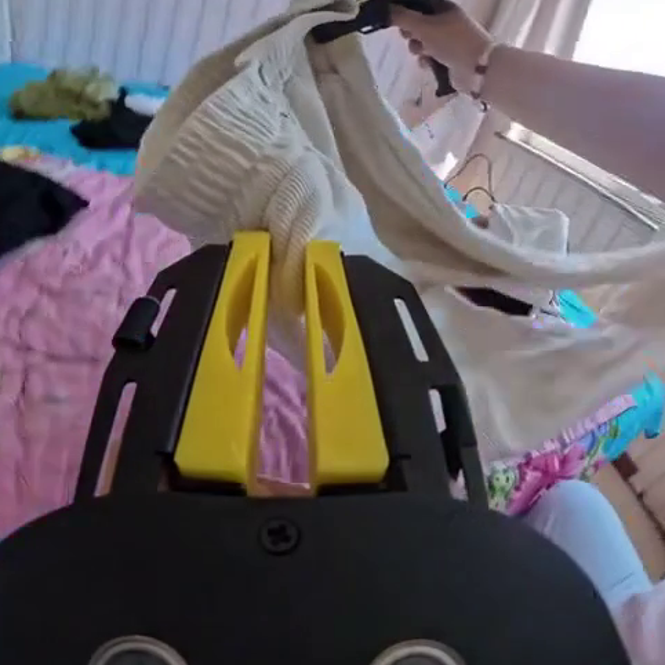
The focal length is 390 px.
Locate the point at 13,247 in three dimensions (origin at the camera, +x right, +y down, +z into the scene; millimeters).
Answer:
(-657, -137, 623)

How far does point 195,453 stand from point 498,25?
10.677ft

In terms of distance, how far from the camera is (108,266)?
725 millimetres

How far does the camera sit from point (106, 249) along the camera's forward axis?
2.504 ft

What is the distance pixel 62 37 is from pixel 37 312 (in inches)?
87.21

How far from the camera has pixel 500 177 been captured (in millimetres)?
2601

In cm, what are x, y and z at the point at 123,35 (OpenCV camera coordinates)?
(-126.4, -172.5, 164.7)

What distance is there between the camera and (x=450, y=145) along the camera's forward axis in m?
2.70

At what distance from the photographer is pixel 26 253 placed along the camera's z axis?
63.4 centimetres

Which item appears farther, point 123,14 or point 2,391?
point 123,14

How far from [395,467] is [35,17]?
2.80 metres

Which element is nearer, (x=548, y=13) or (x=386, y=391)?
(x=386, y=391)

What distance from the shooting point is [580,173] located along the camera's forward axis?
79.68 inches

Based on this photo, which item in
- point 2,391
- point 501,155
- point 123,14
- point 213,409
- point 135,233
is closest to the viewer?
point 213,409

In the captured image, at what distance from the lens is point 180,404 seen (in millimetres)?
73

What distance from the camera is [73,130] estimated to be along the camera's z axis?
1108 millimetres

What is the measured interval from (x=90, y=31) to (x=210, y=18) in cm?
76.9

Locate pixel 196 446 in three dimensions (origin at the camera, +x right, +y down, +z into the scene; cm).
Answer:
(-2.4, 2.2, 6.9)

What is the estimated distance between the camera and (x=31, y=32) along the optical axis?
1.38 meters

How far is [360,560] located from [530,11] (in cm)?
317.5

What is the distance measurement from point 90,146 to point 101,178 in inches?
10.41

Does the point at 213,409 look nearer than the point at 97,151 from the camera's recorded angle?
Yes

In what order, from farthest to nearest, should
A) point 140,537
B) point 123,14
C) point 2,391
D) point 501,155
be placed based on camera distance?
point 501,155 > point 123,14 > point 2,391 > point 140,537
